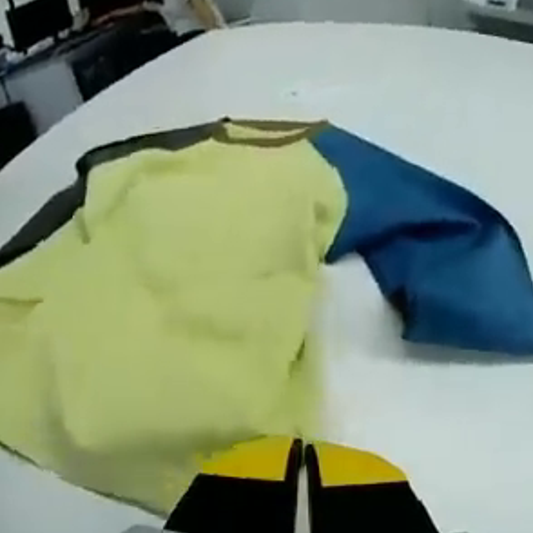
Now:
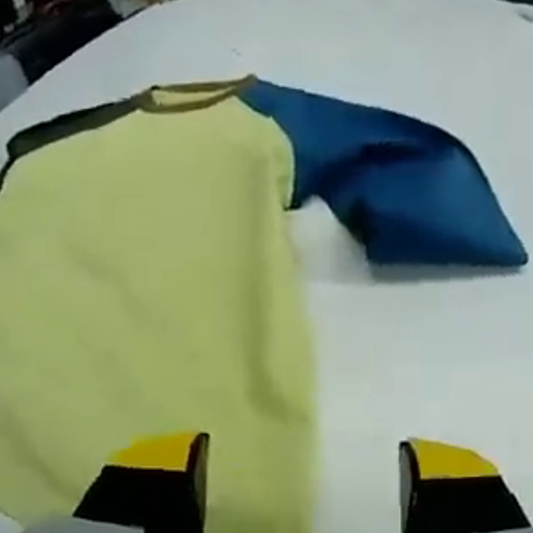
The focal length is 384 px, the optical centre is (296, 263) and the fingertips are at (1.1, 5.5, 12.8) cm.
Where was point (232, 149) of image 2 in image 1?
[296, 192]
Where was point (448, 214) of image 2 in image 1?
[486, 296]
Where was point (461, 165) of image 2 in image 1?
[505, 247]
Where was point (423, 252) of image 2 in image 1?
[458, 336]
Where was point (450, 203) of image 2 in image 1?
[489, 284]
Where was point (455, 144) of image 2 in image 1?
[502, 222]
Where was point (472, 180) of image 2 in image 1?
[513, 263]
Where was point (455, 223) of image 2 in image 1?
[492, 307]
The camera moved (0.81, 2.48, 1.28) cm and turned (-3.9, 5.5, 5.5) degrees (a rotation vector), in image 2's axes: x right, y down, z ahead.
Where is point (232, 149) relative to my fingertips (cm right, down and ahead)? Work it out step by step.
In image 1: (296, 192)
Lens distortion: too large to triangulate
Depth by eye: about 30.0 cm
Right of the camera: about -5.2 cm
Down from the camera: about -9.3 cm
Offset = (right, down, depth) - fingertips = (-5.2, -9.3, 30.0) - (1.1, 5.5, 12.8) = (-6.3, -14.8, 17.2) cm
If I closed now, would that point be between the fingertips? no
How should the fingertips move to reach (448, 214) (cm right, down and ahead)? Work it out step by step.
In image 1: (486, 296)
Lens distortion: too large to triangulate
Depth by eye: about 21.8 cm
Right of the camera: about 9.2 cm
Down from the camera: about -3.0 cm
Offset = (right, down, depth) - fingertips = (9.2, -3.0, 21.8) - (1.1, 5.5, 12.8) = (8.1, -8.5, 9.0) cm
If I closed now, would that point be between the fingertips? no
